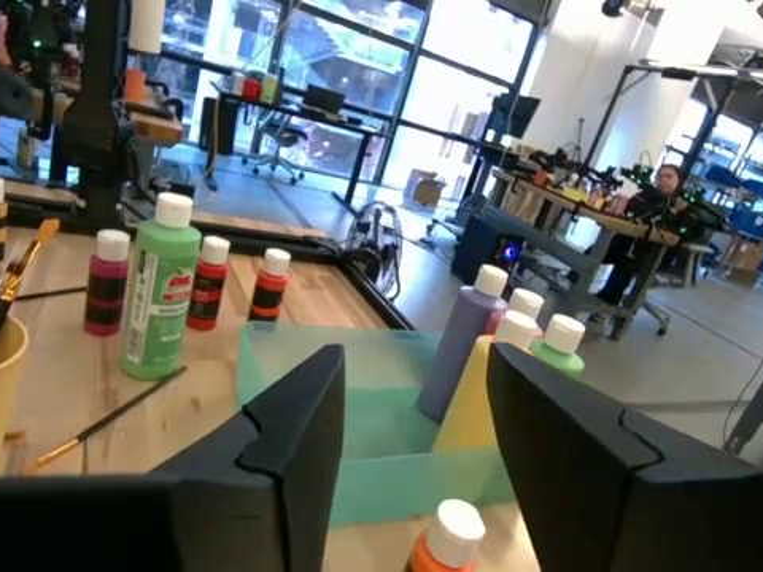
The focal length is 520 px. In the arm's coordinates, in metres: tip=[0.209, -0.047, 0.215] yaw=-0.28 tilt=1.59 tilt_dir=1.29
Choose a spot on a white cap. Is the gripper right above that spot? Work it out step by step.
White cap: at (457, 529)
Spot straight below the gripper: below the image
Offset right in the image ~ 0.067 m
Offset up in the image ~ 0.107 m
Image right, in the arm's axes = (cos(yaw), sin(yaw)) = (cos(-0.28), sin(-0.28)) = (0.961, -0.276)
Image up, in the arm's axes = (-sin(yaw), cos(yaw)) = (0.276, 0.961)
Move = offset right * image right + offset up * image up = 0.067 * (0.961, -0.276) + 0.107 * (0.276, 0.961) = (0.094, 0.084) m
New position = tip + move = (0.209, -0.047) + (0.094, 0.084) = (0.303, 0.037) m
Length of the move = sqrt(0.094**2 + 0.084**2) = 0.126 m
Lined up (within 0.02 m)? 0.126 >= 0.02, so no
